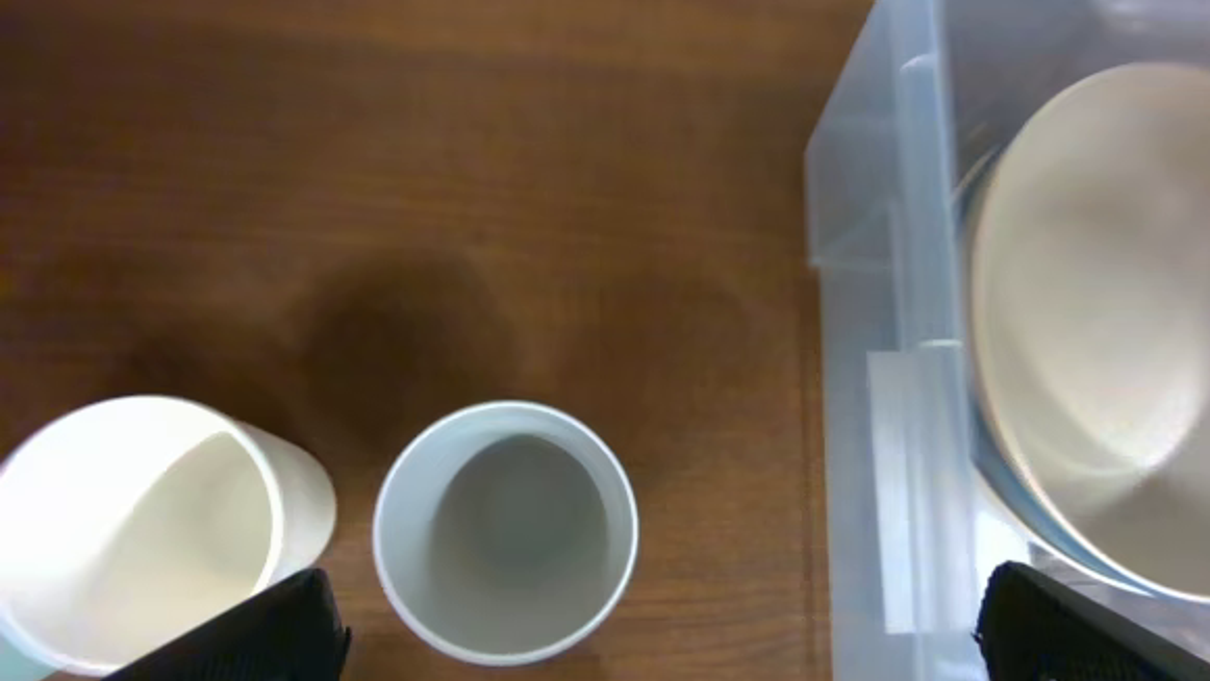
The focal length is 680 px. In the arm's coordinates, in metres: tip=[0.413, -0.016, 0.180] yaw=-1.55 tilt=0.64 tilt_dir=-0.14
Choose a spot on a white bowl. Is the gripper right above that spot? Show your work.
White bowl: pixel (1154, 244)
Going straight down, the gripper lands at: (619, 538)
Offset right in the picture ≈ 0.247 m
Offset up in the picture ≈ 0.128 m
Picture right, in the arm's axes = (cos(yaw), sin(yaw)) = (cos(-1.55), sin(-1.55)) = (0.021, -1.000)
Picture up, in the arm's axes = (-sin(yaw), cos(yaw)) = (1.000, 0.021)
Move = offset right × picture right + offset up × picture up = 0.247 × (0.021, -1.000) + 0.128 × (1.000, 0.021) = (0.133, -0.244) m
Target = tip + move = (0.413, -0.016) + (0.133, -0.244) = (0.546, -0.260) m
Length of the move = √(0.133² + (-0.244)²) = 0.278 m
Lined up (within 0.02 m)? 0.278 ≥ 0.02, so no
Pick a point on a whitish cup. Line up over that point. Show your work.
Whitish cup: pixel (169, 507)
Going straight down, the gripper lands at: (619, 538)
Offset right in the picture ≈ -0.165 m
Offset up in the picture ≈ 0.006 m
Picture right, in the arm's axes = (cos(yaw), sin(yaw)) = (cos(-1.55), sin(-1.55)) = (0.021, -1.000)
Picture up, in the arm's axes = (-sin(yaw), cos(yaw)) = (1.000, 0.021)
Move = offset right × picture right + offset up × picture up = -0.165 × (0.021, -1.000) + 0.006 × (1.000, 0.021) = (0.003, 0.165) m
Target = tip + move = (0.413, -0.016) + (0.003, 0.165) = (0.416, 0.149) m
Length of the move = √(0.003² + 0.165²) = 0.165 m
Lined up to begin with (within 0.02 m)? 0.165 ≥ 0.02, so no
